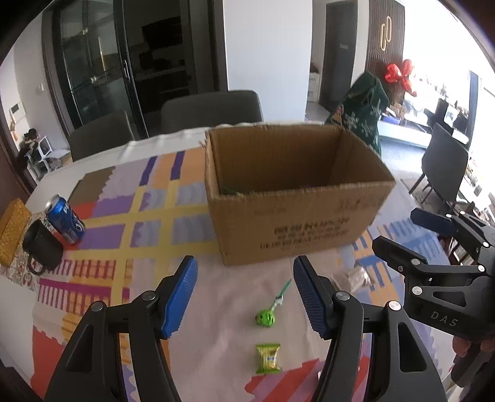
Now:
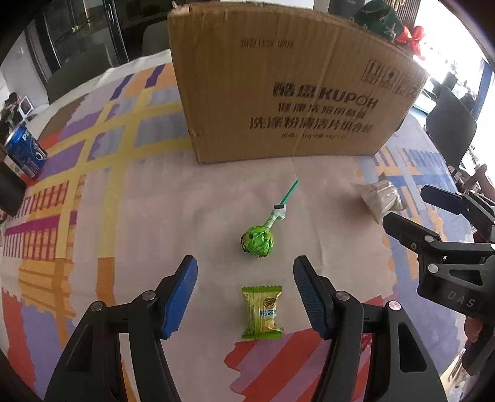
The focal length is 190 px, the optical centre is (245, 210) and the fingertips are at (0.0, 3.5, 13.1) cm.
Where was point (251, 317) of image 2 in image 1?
[261, 361]
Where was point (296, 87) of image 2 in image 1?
[289, 227]
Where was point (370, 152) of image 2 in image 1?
[350, 242]
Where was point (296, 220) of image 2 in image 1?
[290, 305]
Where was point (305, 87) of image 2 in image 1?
[295, 226]
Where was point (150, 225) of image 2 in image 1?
[193, 308]
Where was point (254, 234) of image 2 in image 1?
[263, 314]
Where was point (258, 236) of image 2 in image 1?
[265, 316]
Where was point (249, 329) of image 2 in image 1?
[260, 368]
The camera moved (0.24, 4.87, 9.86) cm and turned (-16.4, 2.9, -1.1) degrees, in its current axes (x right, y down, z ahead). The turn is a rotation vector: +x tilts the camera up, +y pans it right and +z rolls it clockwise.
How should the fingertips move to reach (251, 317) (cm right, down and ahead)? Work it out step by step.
Match in image 1: (261, 361)
Lens distortion: too large to triangulate
Depth by eye ≈ 12.3 cm
Right of the camera ≈ 0.5 cm
Down from the camera ≈ 7.8 cm
Offset = (right, down, depth) - fingertips = (0.5, 7.8, 12.3) - (0.0, 3.5, 13.1) = (0.5, 4.3, -0.8) cm
Would the fingertips close on that exact spot? no
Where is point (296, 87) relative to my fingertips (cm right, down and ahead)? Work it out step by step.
Match in image 1: (289, 227)
Lens distortion: too large to triangulate
Depth by eye ≈ 11.4 cm
Right of the camera ≈ 3.8 cm
Down from the camera ≈ -9.0 cm
Offset = (right, down, depth) - fingertips = (3.8, -9.0, 11.4) - (0.0, 3.5, 13.1) = (3.8, -12.5, -1.7) cm
Would the fingertips close on that exact spot? no
